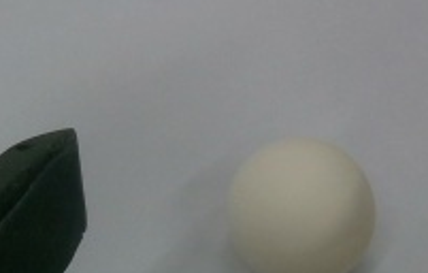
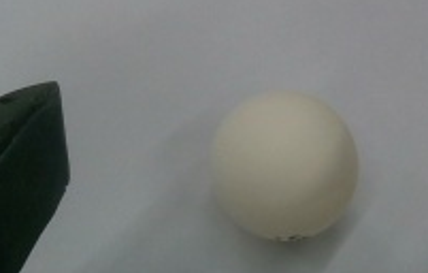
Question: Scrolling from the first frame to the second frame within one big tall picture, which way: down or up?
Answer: down

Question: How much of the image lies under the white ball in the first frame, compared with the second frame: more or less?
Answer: less

